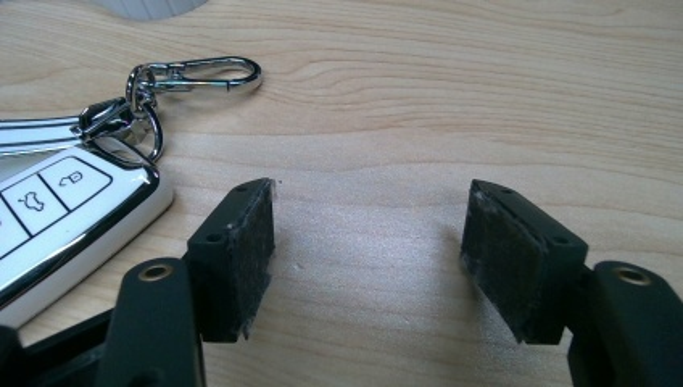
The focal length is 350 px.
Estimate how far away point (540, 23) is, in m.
0.162
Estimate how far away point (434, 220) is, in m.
0.112
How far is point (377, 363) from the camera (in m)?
0.092
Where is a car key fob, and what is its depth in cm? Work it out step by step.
Position in the image: (79, 202)
Endpoints: (23, 172), (95, 268)
Apparent size = √((95 - 23)² + (268 - 172)²) = 120 px
Actual size ≈ 3.6 cm
Distance from the camera = focal length · actual size / apparent size = 350 · 3.6 / 120 = 10.5 cm
